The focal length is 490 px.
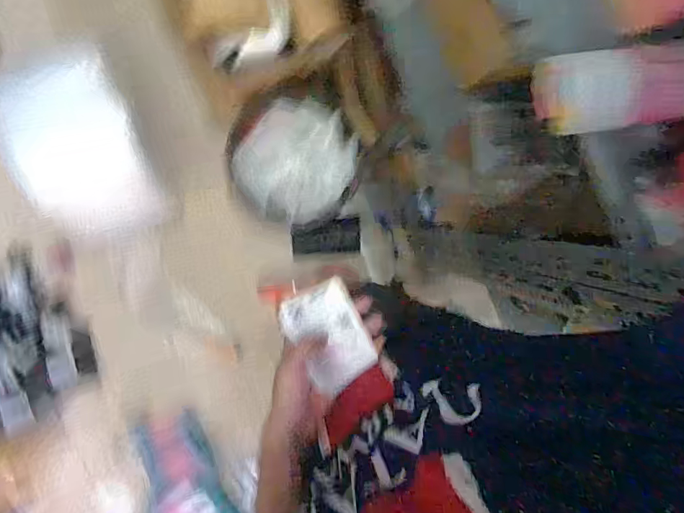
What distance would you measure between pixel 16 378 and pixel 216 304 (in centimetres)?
63.9

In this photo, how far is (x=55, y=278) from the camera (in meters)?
1.58

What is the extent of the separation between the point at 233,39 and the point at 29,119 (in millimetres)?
872

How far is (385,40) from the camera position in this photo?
1037 mm

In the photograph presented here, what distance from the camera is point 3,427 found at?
149.8 cm

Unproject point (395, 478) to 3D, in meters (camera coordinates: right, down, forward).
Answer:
(0.042, 0.178, 0.395)

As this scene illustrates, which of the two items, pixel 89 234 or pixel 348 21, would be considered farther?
pixel 89 234

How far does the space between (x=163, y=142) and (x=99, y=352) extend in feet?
2.40

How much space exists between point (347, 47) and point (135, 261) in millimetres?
1044

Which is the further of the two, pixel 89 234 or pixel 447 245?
pixel 89 234

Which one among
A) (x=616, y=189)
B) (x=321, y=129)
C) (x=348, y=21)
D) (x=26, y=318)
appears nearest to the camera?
(x=616, y=189)

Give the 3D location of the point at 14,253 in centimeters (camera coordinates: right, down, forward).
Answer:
(-105.2, -1.0, 155.2)

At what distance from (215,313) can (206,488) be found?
0.56 m

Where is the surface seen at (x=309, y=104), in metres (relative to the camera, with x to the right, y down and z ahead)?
(-0.082, -0.379, 1.227)

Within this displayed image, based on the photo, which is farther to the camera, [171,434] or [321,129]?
[171,434]

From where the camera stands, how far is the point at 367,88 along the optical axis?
3.726 ft

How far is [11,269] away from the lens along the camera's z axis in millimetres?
1545

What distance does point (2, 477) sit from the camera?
150.0 centimetres

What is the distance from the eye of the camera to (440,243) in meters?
1.38

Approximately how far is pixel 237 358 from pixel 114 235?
23.02 inches

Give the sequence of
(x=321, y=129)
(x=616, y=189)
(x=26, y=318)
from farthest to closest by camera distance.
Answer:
(x=26, y=318) → (x=321, y=129) → (x=616, y=189)

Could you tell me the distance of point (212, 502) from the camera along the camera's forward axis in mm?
1548

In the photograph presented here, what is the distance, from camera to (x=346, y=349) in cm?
57.5
